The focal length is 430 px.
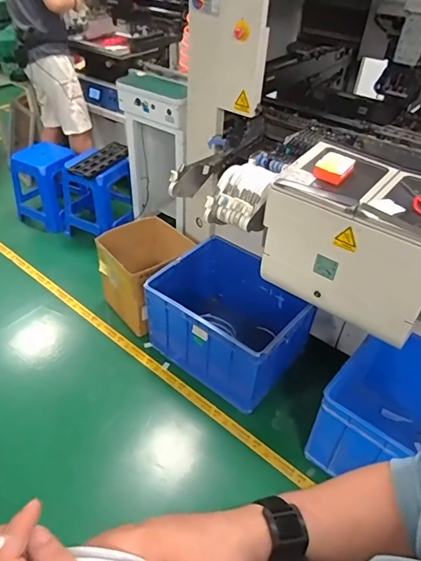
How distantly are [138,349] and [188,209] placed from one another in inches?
28.50

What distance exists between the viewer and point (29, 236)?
270.2cm

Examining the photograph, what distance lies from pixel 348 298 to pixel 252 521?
40.78 inches

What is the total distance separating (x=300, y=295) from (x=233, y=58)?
885 mm

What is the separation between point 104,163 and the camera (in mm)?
2465

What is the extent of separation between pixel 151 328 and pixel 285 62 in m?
1.444

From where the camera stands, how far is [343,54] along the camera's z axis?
2.322 metres

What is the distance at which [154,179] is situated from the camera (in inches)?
105.07

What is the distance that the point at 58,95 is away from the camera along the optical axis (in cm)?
256.9

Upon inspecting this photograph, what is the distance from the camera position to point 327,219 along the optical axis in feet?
4.014

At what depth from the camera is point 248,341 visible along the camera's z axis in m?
2.119

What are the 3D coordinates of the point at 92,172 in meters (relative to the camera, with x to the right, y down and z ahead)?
(-0.660, -0.602, 2.356)

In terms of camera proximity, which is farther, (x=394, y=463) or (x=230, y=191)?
(x=230, y=191)

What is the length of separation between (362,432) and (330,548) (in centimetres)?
108.8

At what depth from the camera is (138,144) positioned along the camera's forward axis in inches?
98.57

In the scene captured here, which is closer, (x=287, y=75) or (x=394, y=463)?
(x=394, y=463)

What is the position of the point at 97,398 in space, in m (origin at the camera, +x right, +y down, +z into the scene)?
(-0.501, 0.524, 1.860)

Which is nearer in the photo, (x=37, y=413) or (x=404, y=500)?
(x=404, y=500)

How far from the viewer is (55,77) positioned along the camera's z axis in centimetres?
249.7

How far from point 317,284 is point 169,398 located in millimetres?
888

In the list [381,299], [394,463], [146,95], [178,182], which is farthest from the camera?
[146,95]

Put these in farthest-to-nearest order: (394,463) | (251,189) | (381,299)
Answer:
(251,189)
(381,299)
(394,463)

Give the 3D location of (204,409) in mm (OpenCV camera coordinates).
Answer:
(-27, 561, 1843)
